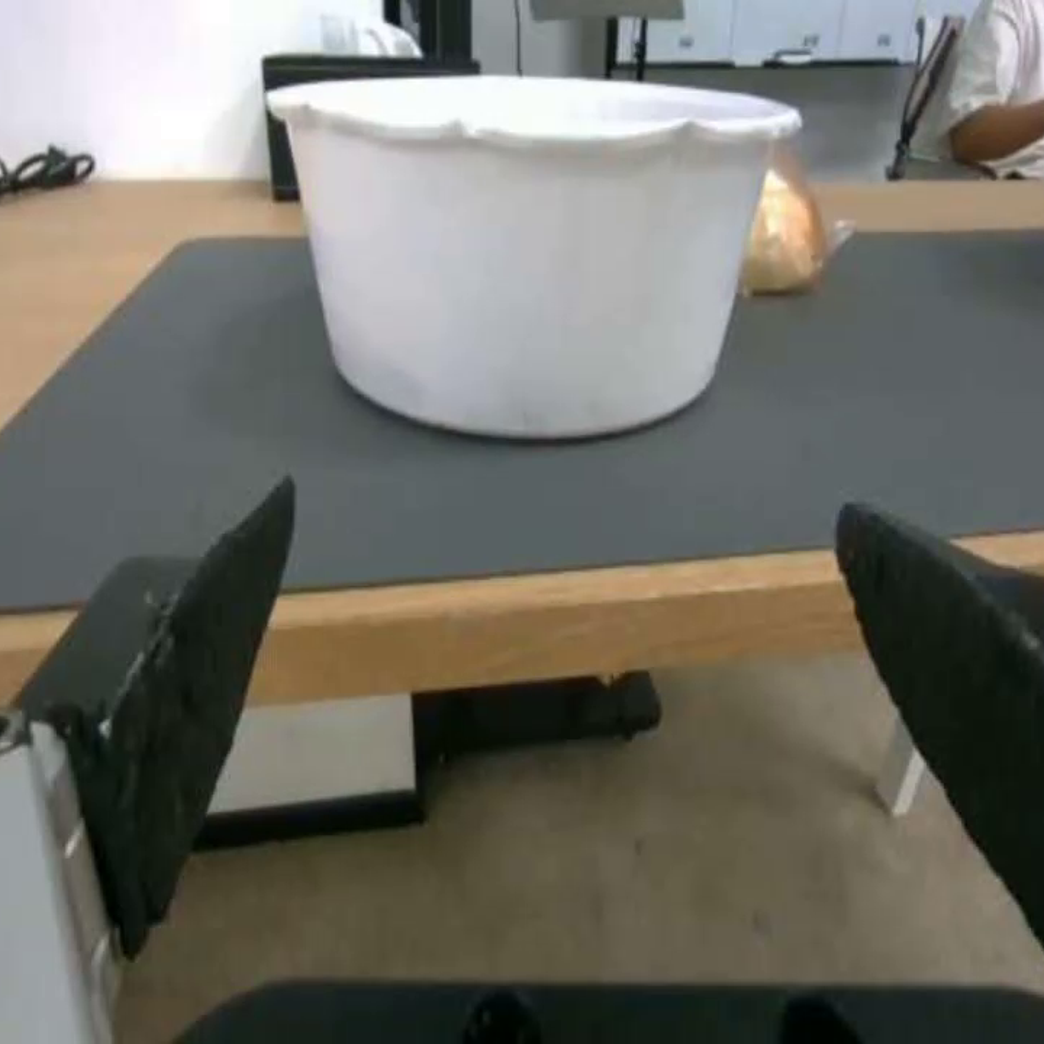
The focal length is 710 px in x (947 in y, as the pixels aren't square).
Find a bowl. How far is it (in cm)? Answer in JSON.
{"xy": [531, 245], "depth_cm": 26.0}
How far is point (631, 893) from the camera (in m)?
1.080
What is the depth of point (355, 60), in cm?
66.8
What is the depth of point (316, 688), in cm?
22.9
